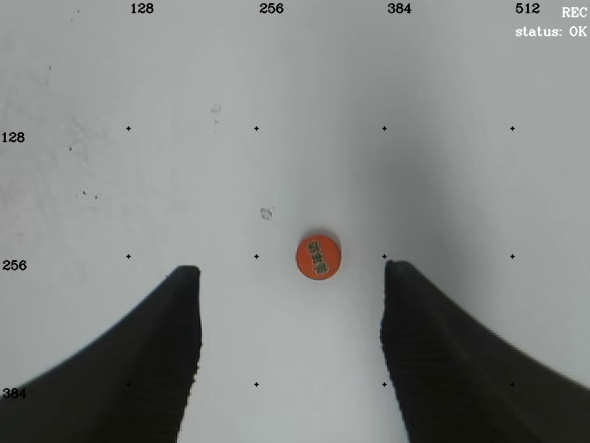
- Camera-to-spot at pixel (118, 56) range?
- ~32.3 centimeters.
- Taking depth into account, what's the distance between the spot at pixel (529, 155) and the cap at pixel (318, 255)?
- ~14.3 centimeters.
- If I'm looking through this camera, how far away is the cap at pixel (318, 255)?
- ~27.5 centimeters.
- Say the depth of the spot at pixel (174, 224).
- ~30.4 centimeters.
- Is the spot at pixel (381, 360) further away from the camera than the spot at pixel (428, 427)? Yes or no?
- Yes.
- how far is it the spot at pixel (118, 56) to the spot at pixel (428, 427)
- ~31.6 centimeters.
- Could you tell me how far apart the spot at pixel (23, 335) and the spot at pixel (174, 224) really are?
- ~12.9 centimeters.
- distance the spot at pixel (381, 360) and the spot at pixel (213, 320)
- ~10.9 centimeters.
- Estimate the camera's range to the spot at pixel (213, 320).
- ~29.4 centimeters.
